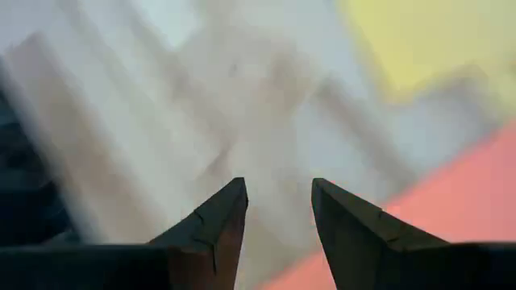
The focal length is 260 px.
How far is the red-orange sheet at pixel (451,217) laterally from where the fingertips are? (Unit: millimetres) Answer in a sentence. The lateral move that lines the hand up with the red-orange sheet at pixel (451,217) is 125 millimetres to the right.
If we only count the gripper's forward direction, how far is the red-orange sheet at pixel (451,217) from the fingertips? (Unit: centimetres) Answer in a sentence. Along the tool axis, the red-orange sheet at pixel (451,217) sits beyond the tool tip by 5.5 centimetres.
